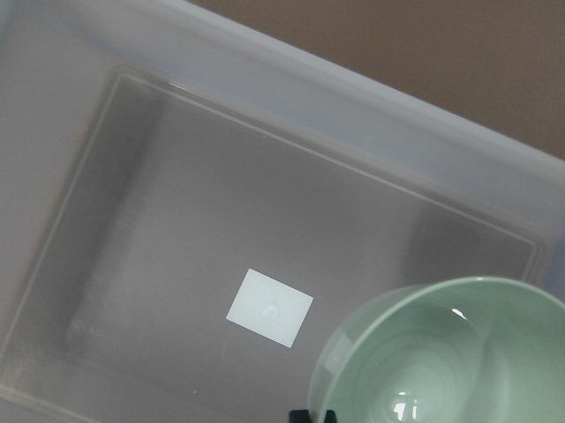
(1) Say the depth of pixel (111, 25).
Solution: 8 in from the camera.
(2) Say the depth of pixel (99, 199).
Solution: 10 in from the camera.
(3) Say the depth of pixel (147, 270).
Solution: 10 in from the camera.
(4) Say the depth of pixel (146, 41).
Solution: 9 in from the camera.
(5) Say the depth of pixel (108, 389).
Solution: 10 in from the camera.
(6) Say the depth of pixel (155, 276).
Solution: 10 in from the camera.
